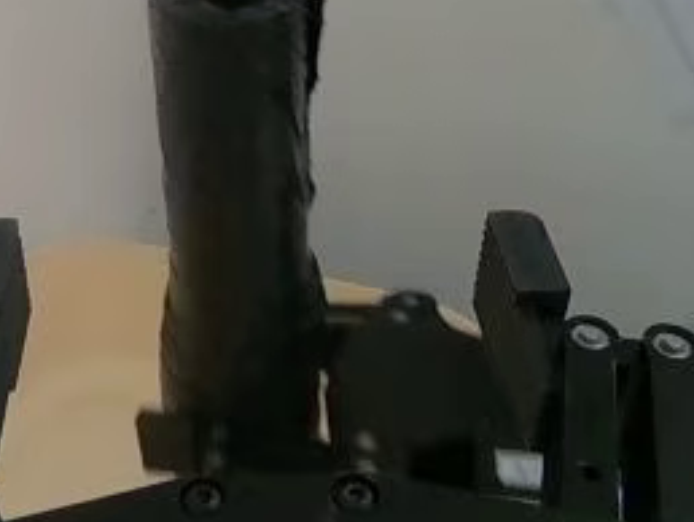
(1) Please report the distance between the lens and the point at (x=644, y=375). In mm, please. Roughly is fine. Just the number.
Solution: 150
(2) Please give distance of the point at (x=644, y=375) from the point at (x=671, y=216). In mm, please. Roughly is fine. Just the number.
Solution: 617
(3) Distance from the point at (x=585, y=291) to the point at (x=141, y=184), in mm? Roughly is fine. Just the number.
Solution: 324
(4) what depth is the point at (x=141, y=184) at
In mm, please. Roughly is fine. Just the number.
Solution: 718
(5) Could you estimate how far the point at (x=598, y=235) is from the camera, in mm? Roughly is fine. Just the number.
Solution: 762
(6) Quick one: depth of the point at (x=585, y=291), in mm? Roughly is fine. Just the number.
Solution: 785
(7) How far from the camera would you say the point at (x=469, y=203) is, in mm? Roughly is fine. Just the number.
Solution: 786
